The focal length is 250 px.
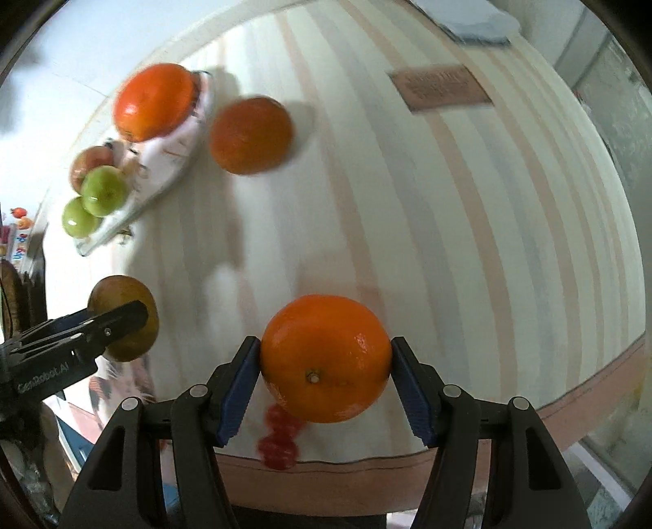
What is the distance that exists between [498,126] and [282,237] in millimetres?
176

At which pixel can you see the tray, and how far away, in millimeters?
(162, 179), 180 millimeters

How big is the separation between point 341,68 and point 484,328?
0.219 meters

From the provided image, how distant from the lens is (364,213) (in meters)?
0.146

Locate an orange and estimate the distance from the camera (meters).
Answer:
(324,358), 0.094 meters

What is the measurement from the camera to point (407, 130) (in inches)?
5.54

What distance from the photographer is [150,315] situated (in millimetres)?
145

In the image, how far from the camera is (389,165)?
5.65 inches

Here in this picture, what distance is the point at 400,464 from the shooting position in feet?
0.443

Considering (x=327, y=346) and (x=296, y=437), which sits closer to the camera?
(x=327, y=346)

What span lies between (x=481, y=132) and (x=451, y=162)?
39 millimetres

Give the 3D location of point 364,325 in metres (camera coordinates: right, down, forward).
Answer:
(0.016, 0.019, 0.100)

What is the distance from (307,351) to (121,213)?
25.0cm

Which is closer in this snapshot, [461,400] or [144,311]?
[461,400]

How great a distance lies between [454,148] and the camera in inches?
5.24

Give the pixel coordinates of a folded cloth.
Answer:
(468, 24)

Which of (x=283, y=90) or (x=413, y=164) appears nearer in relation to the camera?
(x=413, y=164)

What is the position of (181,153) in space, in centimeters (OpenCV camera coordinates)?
(-12.4, -10.9, 17.6)

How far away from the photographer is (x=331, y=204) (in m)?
0.151

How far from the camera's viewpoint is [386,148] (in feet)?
0.472
